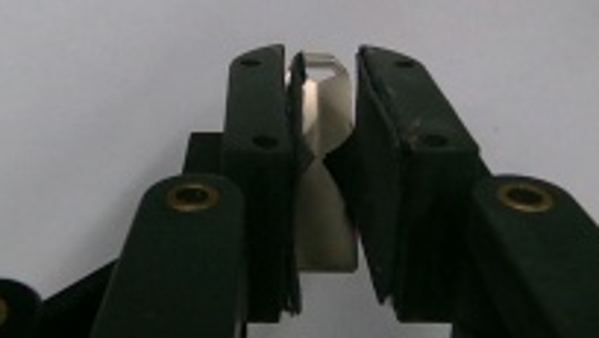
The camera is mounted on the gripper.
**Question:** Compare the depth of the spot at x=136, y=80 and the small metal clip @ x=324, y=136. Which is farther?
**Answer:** The spot at x=136, y=80

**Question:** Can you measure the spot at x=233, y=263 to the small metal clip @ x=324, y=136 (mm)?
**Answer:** About 38 millimetres

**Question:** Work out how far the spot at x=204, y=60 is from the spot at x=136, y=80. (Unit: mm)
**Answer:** About 16 millimetres

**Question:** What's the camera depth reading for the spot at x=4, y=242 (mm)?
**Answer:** About 124 millimetres

